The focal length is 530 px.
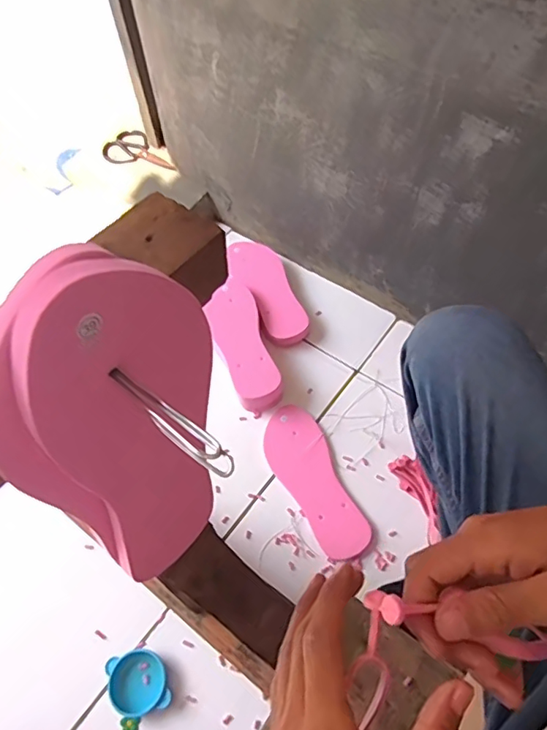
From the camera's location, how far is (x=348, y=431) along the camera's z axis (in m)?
0.825

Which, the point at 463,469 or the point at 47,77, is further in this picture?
the point at 47,77

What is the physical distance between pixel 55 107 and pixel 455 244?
4.843ft

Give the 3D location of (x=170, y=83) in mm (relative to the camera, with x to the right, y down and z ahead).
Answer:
(-175, -476, 890)

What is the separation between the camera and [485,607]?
10.06 inches

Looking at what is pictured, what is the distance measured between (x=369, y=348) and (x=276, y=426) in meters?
0.214

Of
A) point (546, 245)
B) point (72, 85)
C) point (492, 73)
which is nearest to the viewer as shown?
point (492, 73)

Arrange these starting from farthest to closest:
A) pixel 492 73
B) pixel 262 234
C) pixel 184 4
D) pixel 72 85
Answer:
pixel 72 85 > pixel 262 234 > pixel 184 4 > pixel 492 73

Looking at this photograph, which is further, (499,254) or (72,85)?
(72,85)

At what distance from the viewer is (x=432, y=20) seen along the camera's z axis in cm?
55.9

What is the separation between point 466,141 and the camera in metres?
0.629

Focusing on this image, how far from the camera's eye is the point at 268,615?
52.7 cm

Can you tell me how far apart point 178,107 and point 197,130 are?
4.8cm

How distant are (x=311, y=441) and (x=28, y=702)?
1.827 ft

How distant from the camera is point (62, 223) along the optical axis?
1122 millimetres

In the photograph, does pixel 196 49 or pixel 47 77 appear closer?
pixel 196 49

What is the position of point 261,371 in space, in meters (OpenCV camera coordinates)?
(-0.019, 0.011, 0.835)

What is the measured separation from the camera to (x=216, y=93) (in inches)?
33.00

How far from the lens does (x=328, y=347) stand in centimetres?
91.1

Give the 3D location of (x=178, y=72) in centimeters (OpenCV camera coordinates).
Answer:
(-15.6, -47.7, 85.7)

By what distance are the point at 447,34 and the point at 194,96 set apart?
456mm

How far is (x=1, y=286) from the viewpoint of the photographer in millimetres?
1071

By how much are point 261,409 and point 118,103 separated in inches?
42.24
